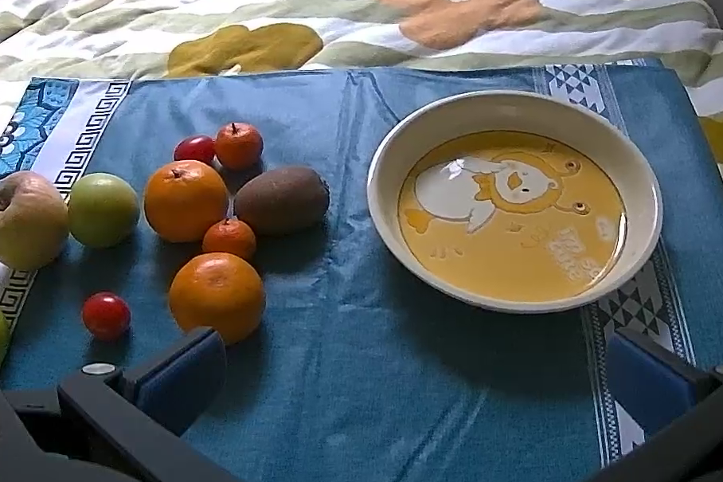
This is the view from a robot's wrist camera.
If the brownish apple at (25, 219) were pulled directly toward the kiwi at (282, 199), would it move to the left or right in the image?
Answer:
right
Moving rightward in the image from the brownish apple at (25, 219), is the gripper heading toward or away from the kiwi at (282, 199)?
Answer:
toward
